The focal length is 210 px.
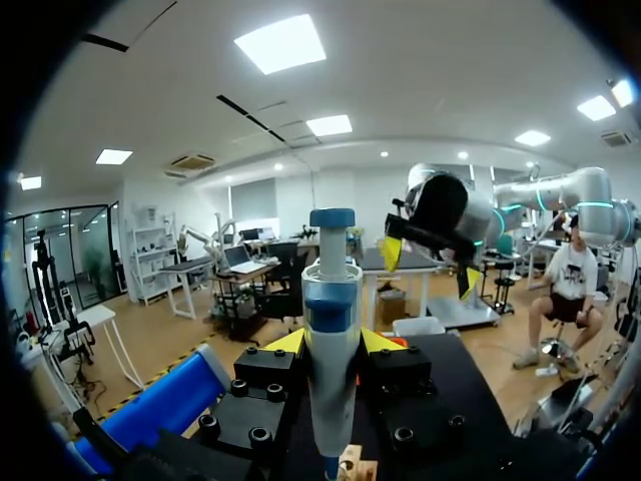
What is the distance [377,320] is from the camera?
2.367m

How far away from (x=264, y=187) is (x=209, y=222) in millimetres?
1853

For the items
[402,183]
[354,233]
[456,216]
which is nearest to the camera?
[456,216]

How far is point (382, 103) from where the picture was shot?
2.141 metres

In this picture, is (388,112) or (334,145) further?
(334,145)

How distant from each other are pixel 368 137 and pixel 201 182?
13.490ft

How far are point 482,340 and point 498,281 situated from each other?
0.909 meters

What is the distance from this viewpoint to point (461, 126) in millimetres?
2483

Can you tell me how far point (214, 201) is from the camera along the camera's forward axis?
17.954 ft

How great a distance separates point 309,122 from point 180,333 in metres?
3.283

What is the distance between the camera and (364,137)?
11.069 ft

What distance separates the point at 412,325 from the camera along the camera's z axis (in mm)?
1711

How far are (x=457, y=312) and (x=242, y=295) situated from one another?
266.3 centimetres

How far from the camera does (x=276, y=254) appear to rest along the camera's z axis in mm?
3903

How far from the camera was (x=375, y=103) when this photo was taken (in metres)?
2.158

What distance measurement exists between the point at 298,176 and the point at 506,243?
4.894 m

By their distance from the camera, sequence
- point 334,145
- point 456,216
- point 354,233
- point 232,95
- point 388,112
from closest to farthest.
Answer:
point 456,216
point 232,95
point 388,112
point 334,145
point 354,233

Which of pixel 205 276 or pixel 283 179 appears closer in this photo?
pixel 205 276

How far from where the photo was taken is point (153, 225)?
3335 mm

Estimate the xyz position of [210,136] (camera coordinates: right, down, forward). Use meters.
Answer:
(-1.759, -1.676, 2.441)

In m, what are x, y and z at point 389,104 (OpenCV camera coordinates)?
(0.743, -1.850, 2.163)

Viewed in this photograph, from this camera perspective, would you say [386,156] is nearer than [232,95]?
No

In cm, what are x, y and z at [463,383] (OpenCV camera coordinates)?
(35.3, 35.3, 40.3)
